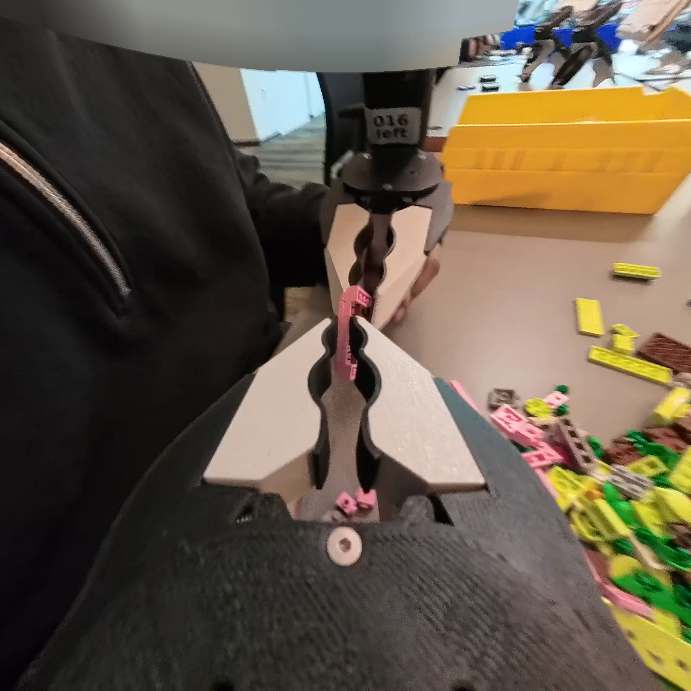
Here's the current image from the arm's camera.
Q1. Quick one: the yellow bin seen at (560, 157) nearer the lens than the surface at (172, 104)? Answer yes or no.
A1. No

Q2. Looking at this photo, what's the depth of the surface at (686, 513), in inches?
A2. That's 5.7 inches.

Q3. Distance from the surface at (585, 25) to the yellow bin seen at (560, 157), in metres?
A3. Roughly 0.772 metres in a straight line.

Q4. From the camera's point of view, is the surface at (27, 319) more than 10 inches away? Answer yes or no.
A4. No

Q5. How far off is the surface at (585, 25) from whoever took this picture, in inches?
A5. Approximately 29.0 inches.

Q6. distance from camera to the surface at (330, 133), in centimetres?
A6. I'd say 106.7 centimetres.

